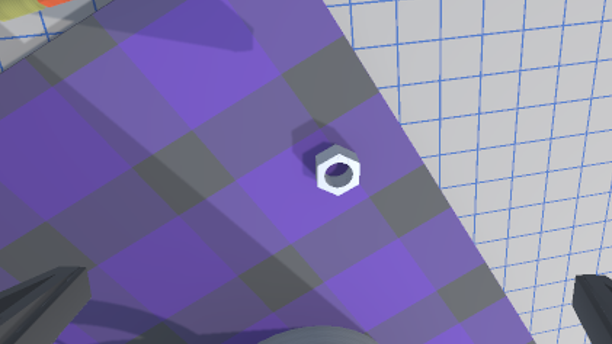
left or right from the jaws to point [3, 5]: Left
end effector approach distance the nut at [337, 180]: 8.3 cm
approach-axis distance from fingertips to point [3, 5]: 5.2 cm
